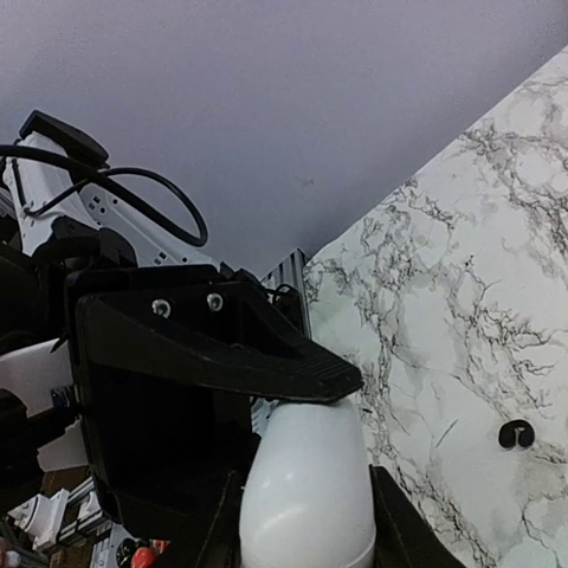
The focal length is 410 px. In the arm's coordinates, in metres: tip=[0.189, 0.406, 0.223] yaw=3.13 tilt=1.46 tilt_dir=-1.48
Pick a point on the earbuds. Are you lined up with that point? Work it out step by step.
Earbuds: pixel (510, 436)
Spot straight below the gripper: below the picture
Error right in the picture ~ 0.020 m
Error up in the picture ~ 0.096 m
Picture right, in the arm's axes = (cos(yaw), sin(yaw)) = (cos(3.13), sin(3.13)) = (-1.000, 0.012)
Picture up, in the arm's axes = (-sin(yaw), cos(yaw)) = (-0.012, -1.000)
Move = error right * picture right + error up * picture up = 0.020 * (-1.000, 0.012) + 0.096 * (-0.012, -1.000) = (-0.021, -0.096) m
Target = tip + move = (0.189, 0.406) + (-0.021, -0.096) = (0.168, 0.310) m
Length of the move = sqrt((-0.021)**2 + (-0.096)**2) = 0.098 m
Lined up (within 0.02 m)? 0.098 >= 0.02, so no
